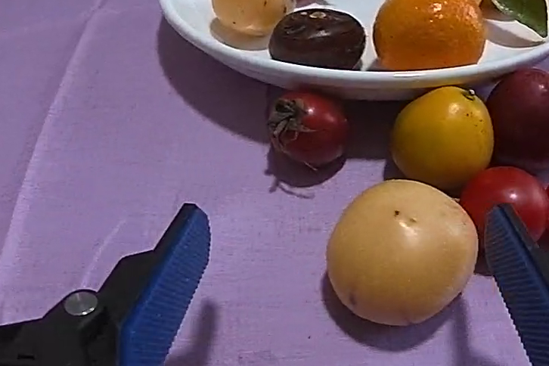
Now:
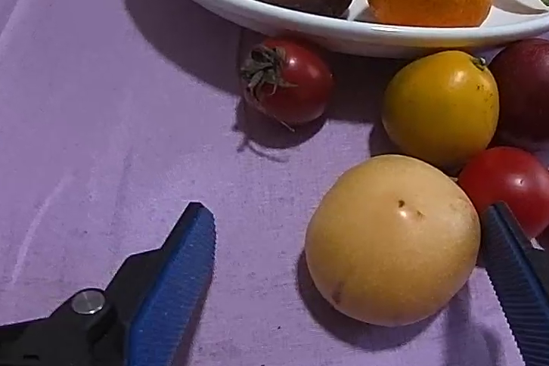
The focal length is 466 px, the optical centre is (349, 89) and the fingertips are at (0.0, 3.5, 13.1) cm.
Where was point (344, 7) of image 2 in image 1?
[356, 59]
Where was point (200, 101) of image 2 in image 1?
[235, 150]
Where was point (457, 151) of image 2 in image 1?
[455, 173]
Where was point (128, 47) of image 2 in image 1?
[169, 107]
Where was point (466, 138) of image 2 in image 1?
[461, 160]
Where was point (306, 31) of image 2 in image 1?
[322, 83]
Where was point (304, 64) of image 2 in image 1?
[321, 112]
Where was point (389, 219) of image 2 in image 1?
[388, 228]
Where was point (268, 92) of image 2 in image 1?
[291, 138]
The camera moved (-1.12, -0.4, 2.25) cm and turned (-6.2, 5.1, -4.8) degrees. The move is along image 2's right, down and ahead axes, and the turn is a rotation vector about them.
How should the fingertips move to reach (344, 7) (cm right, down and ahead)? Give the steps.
Match in image 1: (356, 59)
Lens distortion: small
Without the rotation = (356, 59) rotated by (6.2, -5.1, 4.8) degrees = (319, 7)
Disparity in x = 319 - 344 = -25 px
Pixels from centre = 319 - 349 = -30 px
Depth = (focal length * move right - pixels from centre * move ahead) / disparity = (466 * (-1.12) - (-30) * 2.25) / (-25) = (-521.92 - (-67.5)) / (-25) = -454.42 / (-25) = 18.2 cm
Right of the camera = (x - centre x) * depth / focal length = (344 - 349) * 18.2 / 466 = -0.2 cm
Down from the camera = (y - centre y) * depth / focal length = (7 - 89) * 18.2 / 466 = -3.2 cm
From the fingertips = (right, down, depth) - fingertips = (-0.2, -3.2, 18.2) - (0.0, 3.5, 13.1) = (-0.2, -6.7, 5.1) cm
If I closed now, would that point be between the fingertips? no
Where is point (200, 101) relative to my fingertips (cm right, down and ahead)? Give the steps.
Match in image 1: (235, 150)
Lens distortion: too large to triangulate
Depth by eye: about 16.7 cm
Right of the camera: about -5.6 cm
Down from the camera: about 0.5 cm
From the fingertips = (right, down, depth) - fingertips = (-5.6, 0.5, 16.7) - (0.0, 3.5, 13.1) = (-5.6, -3.0, 3.6) cm
If I closed now, would that point be between the fingertips? no
